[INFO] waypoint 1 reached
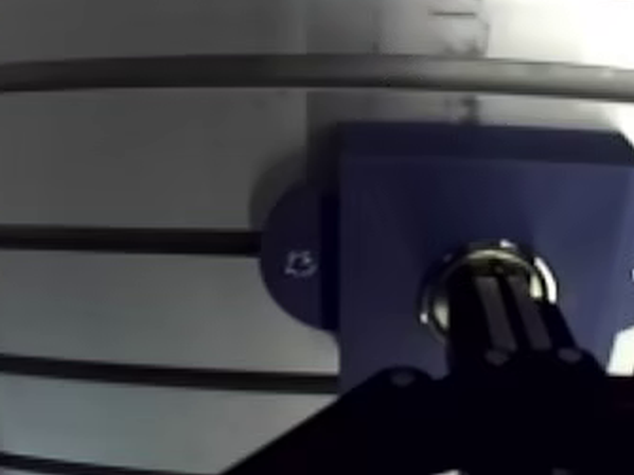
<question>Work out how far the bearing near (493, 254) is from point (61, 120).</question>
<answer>roughly 12.0 cm</answer>
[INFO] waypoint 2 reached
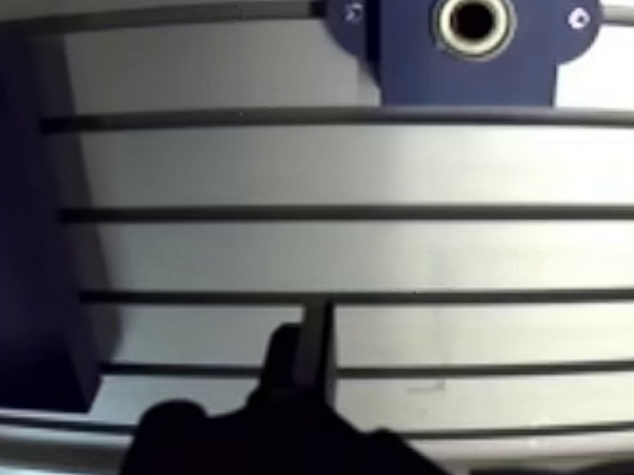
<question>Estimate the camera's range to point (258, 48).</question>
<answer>roughly 31.5 cm</answer>
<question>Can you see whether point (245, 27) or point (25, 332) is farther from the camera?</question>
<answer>point (25, 332)</answer>
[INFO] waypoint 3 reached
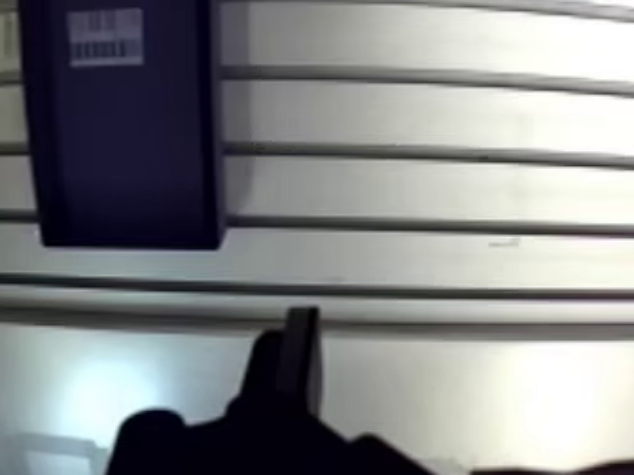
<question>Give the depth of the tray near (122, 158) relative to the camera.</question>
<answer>roughly 46.9 cm</answer>
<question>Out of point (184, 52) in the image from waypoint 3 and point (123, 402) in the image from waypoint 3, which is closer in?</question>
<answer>point (184, 52) in the image from waypoint 3</answer>
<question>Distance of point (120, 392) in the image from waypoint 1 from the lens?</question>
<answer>roughly 23.6 cm</answer>
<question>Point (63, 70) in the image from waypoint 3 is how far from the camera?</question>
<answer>roughly 44.6 cm</answer>
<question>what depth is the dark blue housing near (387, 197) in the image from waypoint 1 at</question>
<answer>roughly 16.8 cm</answer>
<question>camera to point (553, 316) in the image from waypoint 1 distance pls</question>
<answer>roughly 15.9 cm</answer>
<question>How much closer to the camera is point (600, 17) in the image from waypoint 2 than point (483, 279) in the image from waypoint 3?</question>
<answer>20.9 cm</answer>
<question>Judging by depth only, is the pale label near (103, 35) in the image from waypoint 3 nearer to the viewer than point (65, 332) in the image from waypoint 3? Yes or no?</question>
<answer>yes</answer>
